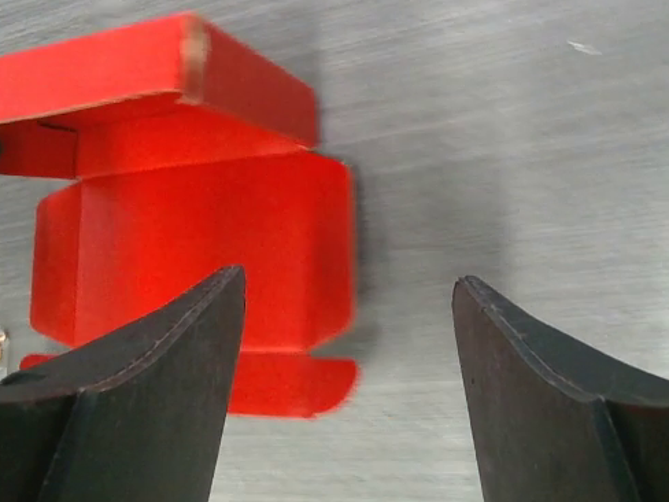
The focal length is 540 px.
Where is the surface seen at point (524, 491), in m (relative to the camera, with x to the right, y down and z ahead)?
(0.031, 0.039, 0.087)

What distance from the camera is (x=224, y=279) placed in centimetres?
13.7

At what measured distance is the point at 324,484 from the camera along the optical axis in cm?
22.8

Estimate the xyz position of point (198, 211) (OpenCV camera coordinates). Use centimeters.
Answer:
(-5.5, -1.6, 21.7)

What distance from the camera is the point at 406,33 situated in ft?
0.654

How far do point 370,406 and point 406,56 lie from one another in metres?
0.138

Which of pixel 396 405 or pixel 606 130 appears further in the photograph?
pixel 396 405

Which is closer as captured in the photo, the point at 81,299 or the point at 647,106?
the point at 647,106

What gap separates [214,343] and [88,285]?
14.3 cm

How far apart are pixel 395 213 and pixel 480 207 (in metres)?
0.032

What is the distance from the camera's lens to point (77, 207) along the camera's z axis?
24.1 cm

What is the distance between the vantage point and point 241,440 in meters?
0.239

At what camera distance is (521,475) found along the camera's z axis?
89mm

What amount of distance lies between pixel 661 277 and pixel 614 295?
0.016m

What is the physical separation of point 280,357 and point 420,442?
6.5cm

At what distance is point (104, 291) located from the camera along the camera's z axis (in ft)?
0.774

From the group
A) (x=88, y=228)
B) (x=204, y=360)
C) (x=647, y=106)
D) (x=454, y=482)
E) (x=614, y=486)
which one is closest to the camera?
(x=614, y=486)

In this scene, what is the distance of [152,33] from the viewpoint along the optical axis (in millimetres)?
135

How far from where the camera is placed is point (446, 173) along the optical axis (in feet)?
0.655

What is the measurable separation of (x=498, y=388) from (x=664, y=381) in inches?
1.27

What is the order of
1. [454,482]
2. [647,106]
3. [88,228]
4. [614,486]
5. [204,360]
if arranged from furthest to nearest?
1. [88,228]
2. [454,482]
3. [647,106]
4. [204,360]
5. [614,486]

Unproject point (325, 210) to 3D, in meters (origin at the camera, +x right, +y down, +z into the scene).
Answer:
(-0.003, -0.015, 0.202)

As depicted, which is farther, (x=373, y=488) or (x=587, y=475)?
(x=373, y=488)
